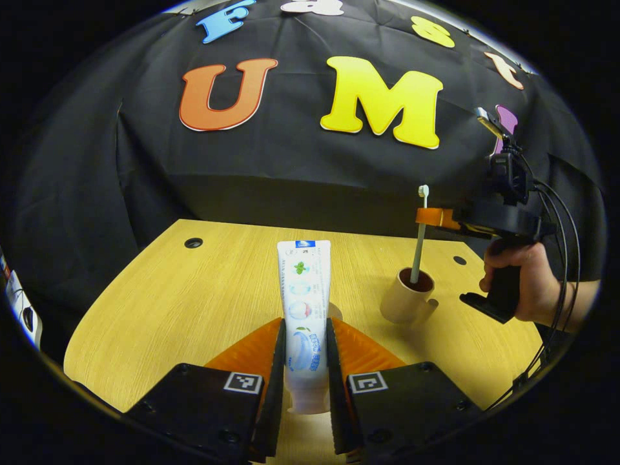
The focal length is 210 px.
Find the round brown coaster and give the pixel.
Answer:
[334, 311]

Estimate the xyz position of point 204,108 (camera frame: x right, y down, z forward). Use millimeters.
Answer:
(-306, -412, 430)

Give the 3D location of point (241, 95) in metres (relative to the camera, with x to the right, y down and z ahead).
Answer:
(-0.190, -0.437, 0.426)

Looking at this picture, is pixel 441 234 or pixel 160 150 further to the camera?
pixel 441 234

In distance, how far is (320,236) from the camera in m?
0.552

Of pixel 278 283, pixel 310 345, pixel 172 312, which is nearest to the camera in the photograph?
pixel 310 345

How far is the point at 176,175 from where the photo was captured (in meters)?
0.498

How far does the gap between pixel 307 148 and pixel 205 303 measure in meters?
0.462

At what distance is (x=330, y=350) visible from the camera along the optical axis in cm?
9.6

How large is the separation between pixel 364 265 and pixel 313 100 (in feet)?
1.636

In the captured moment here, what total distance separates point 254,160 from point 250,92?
0.241 meters

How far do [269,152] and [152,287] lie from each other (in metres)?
0.457

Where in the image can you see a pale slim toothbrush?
(418, 242)

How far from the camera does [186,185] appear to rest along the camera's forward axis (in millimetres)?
514

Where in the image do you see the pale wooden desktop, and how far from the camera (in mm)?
[169, 310], 267 mm

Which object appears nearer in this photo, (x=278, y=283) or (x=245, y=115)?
(x=278, y=283)

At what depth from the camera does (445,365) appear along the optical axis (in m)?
0.208

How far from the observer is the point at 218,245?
1.510 feet

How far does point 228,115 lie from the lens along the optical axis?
45.0cm

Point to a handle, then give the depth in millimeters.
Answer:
[429,307], 240 millimeters

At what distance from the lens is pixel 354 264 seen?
451 millimetres

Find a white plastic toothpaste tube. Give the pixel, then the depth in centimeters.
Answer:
[303, 303], 13.3 centimeters
